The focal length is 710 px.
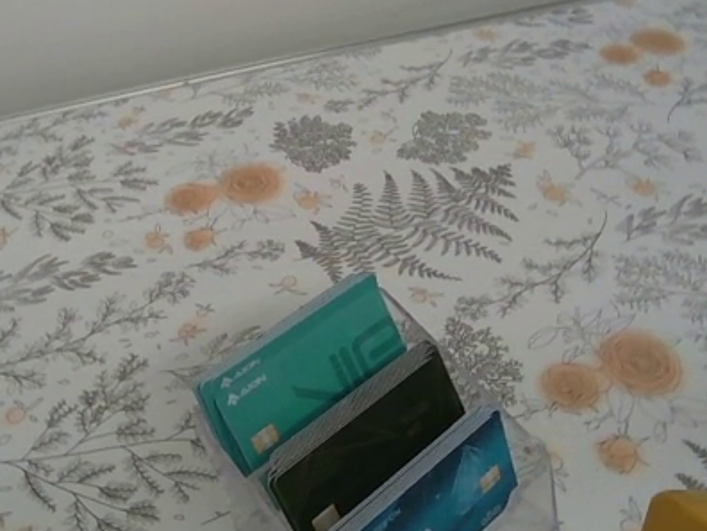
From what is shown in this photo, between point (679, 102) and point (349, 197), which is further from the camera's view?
point (679, 102)

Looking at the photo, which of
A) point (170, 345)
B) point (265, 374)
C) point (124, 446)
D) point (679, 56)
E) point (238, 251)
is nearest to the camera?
point (265, 374)

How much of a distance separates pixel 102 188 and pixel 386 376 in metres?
0.260

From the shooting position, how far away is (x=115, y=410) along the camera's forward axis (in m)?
0.342

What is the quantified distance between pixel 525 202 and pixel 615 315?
0.312 ft

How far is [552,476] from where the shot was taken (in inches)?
12.95

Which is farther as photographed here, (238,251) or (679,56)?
(679,56)

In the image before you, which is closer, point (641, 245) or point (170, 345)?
point (170, 345)

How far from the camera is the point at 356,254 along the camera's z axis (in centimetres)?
41.9

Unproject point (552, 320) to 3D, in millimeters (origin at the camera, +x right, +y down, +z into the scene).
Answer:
(106, 30, 390)

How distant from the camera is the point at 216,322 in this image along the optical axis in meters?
0.381

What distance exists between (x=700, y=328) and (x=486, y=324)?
0.371ft

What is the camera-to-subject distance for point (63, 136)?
48.8 centimetres

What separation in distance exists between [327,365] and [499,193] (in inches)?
8.44

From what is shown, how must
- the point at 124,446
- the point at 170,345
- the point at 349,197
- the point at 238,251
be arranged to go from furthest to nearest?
the point at 349,197, the point at 238,251, the point at 170,345, the point at 124,446

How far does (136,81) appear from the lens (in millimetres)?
586

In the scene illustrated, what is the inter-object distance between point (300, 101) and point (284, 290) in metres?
0.185

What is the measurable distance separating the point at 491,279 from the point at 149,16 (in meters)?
0.348

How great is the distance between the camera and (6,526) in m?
0.299

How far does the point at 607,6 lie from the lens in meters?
0.629

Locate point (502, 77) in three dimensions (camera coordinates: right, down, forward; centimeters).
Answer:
(11.2, -14.3, 54.9)

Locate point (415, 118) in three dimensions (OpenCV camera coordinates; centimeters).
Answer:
(4.3, -10.5, 51.1)

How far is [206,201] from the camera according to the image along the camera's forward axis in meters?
0.447
